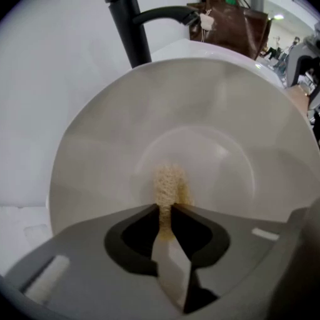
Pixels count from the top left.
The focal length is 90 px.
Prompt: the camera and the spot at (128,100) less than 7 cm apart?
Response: no

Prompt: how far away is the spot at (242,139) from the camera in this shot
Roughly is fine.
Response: 11 cm

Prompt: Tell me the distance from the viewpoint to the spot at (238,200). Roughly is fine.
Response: 10 cm

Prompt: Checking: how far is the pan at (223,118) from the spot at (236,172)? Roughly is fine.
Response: 8 cm

